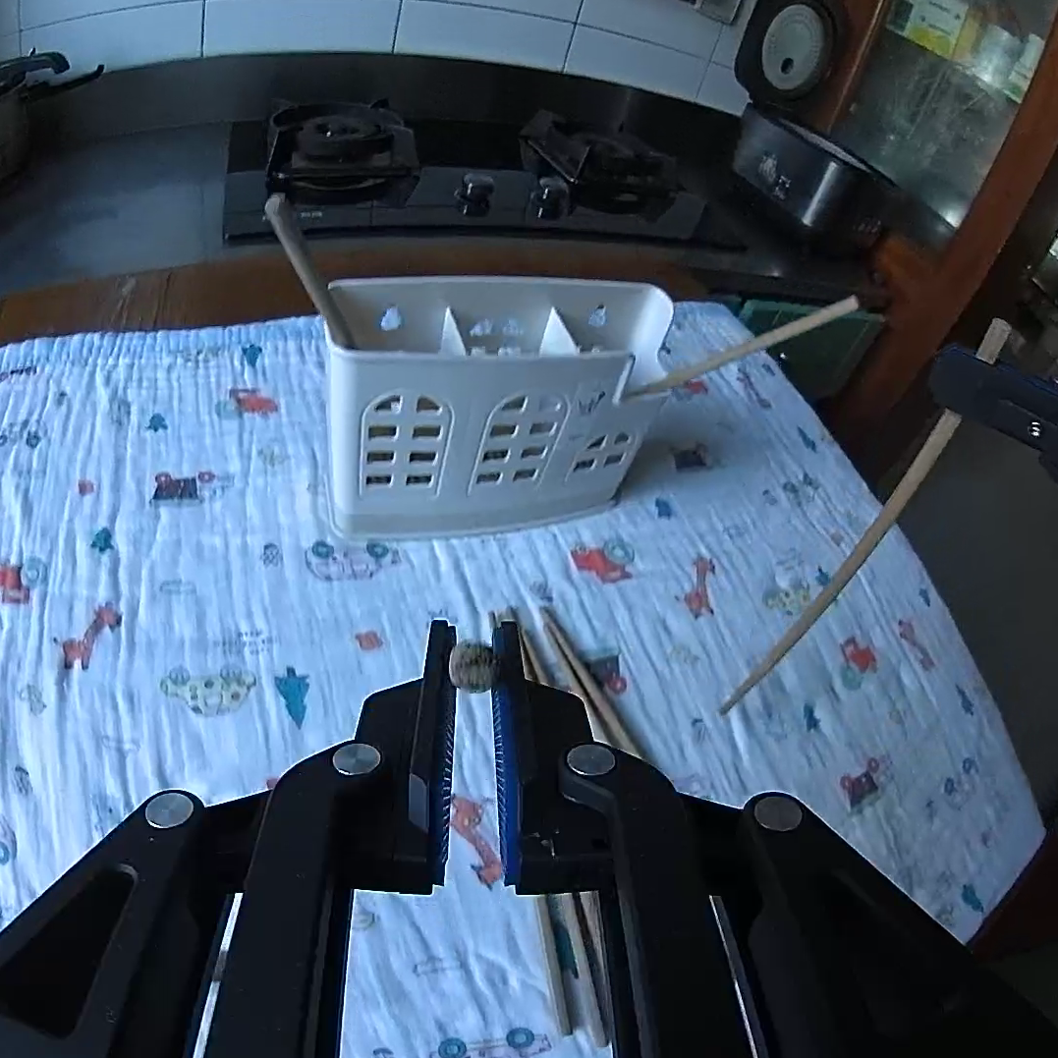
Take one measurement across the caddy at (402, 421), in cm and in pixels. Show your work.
Real size ≈ 16.4 cm
Edges: (353, 537), (465, 276)
Size in the image = sqrt((465 - 353)^2 + (537 - 276)^2) = 284 px
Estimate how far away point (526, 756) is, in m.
0.076
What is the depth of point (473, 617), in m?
0.338
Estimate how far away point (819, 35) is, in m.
0.795
